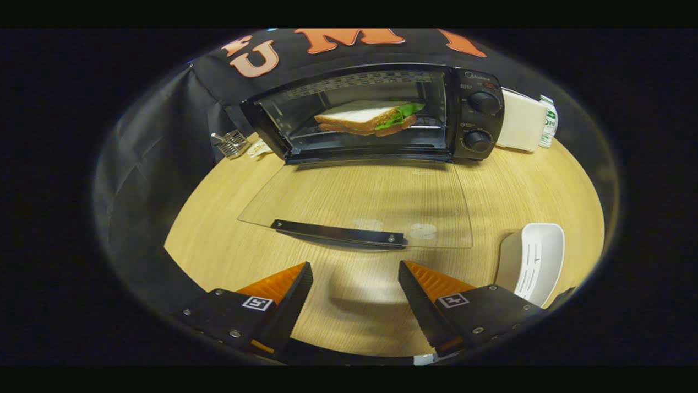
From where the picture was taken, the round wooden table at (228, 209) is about 0.361 m away.
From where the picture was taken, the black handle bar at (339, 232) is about 0.211 m away.
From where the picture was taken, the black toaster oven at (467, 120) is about 0.160 m away.
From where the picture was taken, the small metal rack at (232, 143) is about 0.558 m away.
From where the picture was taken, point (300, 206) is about 0.285 m away.
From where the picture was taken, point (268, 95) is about 0.224 m away.
